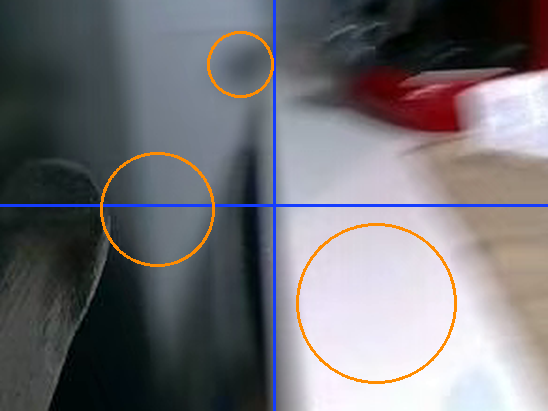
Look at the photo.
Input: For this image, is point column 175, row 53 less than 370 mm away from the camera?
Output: No.
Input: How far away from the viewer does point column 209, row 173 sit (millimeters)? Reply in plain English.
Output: The depth is 833 mm.
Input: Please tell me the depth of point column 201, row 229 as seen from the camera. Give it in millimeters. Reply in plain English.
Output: It's about 854 mm away.
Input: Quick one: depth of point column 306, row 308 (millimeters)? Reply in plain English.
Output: Maybe 338 mm.
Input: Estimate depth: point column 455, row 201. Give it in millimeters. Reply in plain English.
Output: 437 mm or so.
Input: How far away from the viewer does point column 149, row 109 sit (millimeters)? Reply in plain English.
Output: It's about 805 mm away.
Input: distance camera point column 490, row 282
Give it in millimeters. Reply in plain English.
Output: The depth is 348 mm.
